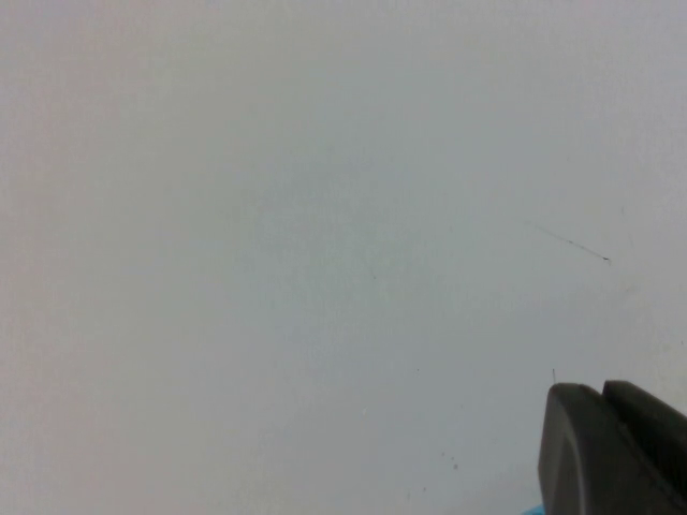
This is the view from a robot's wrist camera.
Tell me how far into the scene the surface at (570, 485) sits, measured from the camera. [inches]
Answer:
3.9 inches
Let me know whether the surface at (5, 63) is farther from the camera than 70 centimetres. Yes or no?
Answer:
no
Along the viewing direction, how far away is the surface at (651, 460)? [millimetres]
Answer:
88 millimetres
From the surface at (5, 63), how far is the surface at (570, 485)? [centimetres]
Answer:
42.1 centimetres
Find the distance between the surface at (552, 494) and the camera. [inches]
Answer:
4.3 inches
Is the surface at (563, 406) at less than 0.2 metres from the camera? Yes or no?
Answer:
yes
